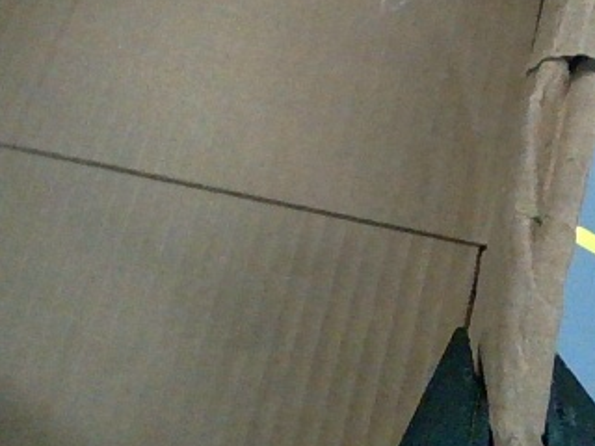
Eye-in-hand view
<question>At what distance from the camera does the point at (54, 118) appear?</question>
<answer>Looks like 12.1 in.</answer>
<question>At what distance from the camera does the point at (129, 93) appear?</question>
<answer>Looks like 12.1 in.</answer>
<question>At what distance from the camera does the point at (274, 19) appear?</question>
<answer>Looks like 12.2 in.</answer>
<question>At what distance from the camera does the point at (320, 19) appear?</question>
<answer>Looks like 12.0 in.</answer>
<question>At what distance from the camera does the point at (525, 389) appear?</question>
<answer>Looks like 3.0 in.</answer>
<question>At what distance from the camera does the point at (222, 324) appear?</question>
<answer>Looks like 10.7 in.</answer>
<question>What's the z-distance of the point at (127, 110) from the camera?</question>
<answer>Maybe 12.0 in.</answer>
